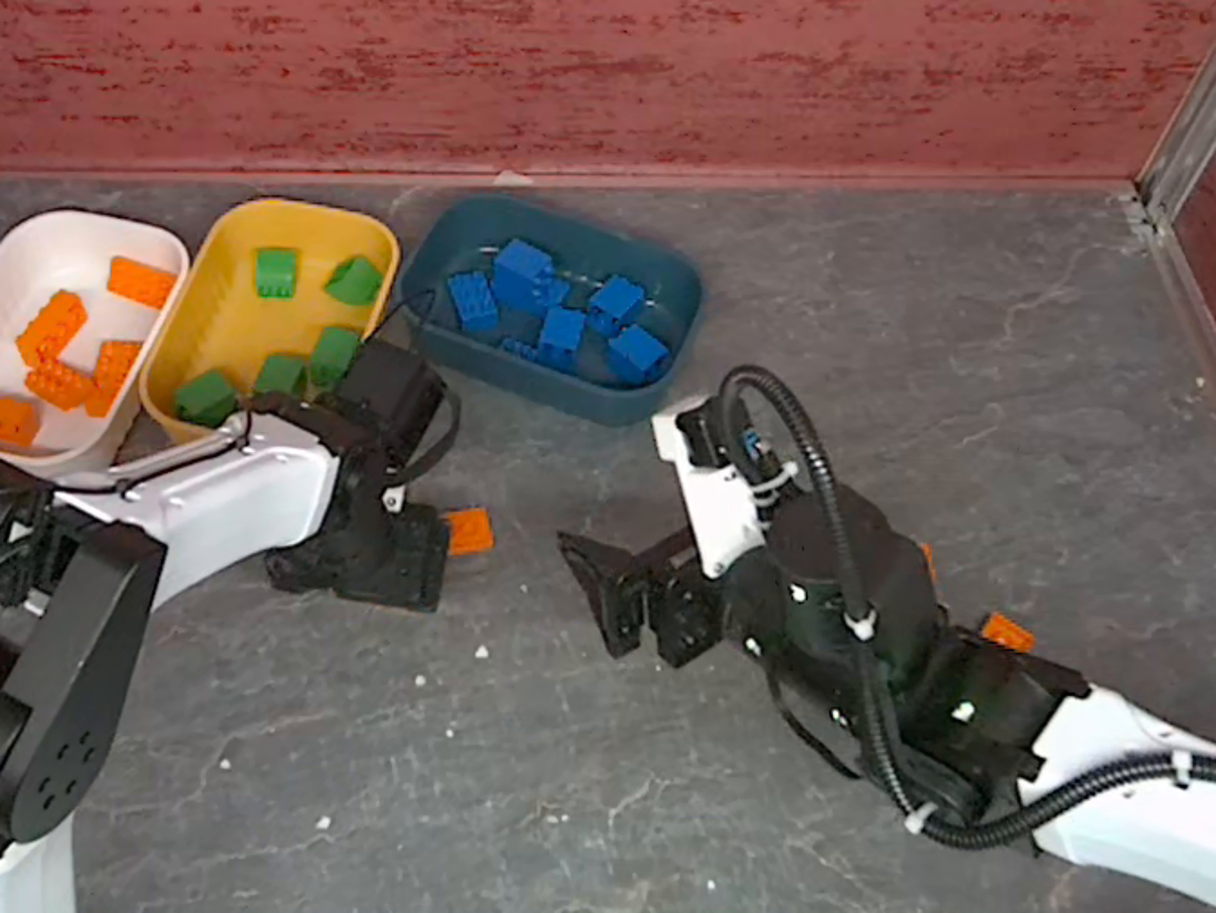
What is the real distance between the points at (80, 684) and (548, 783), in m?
0.467
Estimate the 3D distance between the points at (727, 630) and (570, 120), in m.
0.618
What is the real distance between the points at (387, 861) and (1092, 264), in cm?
80.0
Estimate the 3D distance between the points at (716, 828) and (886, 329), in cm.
46.3
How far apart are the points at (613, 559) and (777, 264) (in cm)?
53.8
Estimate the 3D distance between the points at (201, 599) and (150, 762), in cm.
12.2
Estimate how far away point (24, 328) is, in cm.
110.2
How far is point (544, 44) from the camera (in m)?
1.139
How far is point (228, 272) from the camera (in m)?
1.146
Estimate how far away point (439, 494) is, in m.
1.032
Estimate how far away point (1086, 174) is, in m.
1.266
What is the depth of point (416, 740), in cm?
90.2
